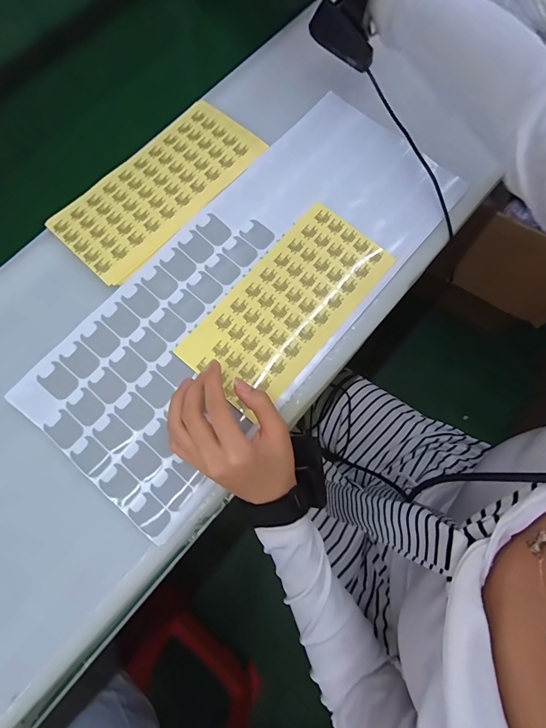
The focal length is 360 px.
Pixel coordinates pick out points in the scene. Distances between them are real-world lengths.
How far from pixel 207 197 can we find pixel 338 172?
150 millimetres

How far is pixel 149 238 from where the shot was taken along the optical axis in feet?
1.20

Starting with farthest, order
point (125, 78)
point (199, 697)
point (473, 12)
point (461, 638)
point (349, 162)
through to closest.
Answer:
1. point (125, 78)
2. point (199, 697)
3. point (349, 162)
4. point (473, 12)
5. point (461, 638)

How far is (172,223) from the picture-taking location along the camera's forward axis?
1.215ft

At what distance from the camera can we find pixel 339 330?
1.151 ft

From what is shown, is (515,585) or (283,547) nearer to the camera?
(515,585)

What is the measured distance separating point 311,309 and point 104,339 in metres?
0.20

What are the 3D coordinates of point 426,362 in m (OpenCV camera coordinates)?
(0.473, -0.006, 1.093)

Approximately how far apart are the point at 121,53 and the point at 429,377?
114.7 cm

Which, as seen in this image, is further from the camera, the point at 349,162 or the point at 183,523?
the point at 349,162

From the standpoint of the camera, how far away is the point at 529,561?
0.19m

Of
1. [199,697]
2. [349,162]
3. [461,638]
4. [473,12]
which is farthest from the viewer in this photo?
[199,697]

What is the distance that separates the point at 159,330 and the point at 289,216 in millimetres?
182

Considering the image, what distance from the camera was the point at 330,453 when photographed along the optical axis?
0.59 meters

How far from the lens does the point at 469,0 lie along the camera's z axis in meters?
0.29

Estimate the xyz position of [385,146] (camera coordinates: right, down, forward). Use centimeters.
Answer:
(12.8, -24.7, 40.4)

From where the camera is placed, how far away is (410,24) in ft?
1.08

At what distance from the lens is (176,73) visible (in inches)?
32.88

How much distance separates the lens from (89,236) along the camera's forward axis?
36.4cm

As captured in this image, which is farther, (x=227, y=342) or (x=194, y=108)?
(x=194, y=108)

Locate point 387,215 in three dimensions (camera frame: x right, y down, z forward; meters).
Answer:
(0.124, -0.160, 0.383)

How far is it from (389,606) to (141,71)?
1.14 m

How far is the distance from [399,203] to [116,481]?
40.1 centimetres
